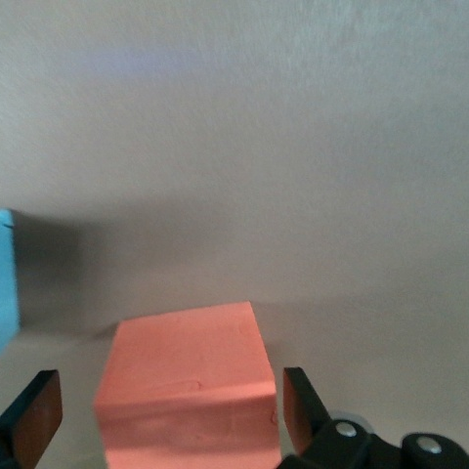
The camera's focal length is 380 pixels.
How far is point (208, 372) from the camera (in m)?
0.128
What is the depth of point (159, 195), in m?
0.161
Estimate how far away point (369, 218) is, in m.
0.166
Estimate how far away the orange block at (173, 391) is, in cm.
12.4
